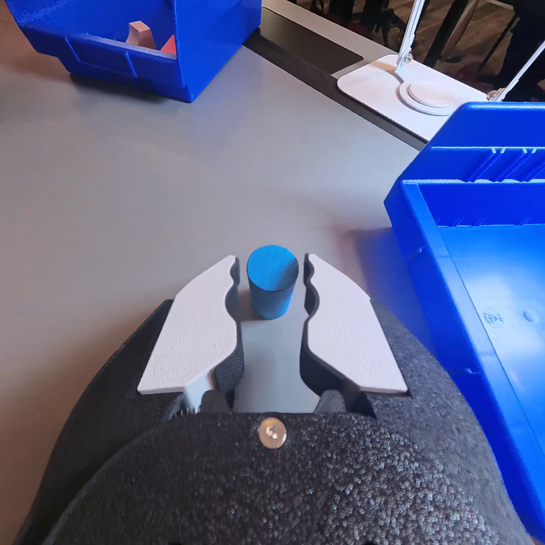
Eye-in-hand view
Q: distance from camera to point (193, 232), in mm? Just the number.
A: 208
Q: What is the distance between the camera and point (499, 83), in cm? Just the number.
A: 131.7
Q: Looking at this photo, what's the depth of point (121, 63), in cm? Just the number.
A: 26.1
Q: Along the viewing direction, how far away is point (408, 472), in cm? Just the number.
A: 4.4
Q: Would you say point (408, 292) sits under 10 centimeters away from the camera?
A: no
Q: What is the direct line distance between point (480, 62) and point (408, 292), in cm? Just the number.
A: 304.2
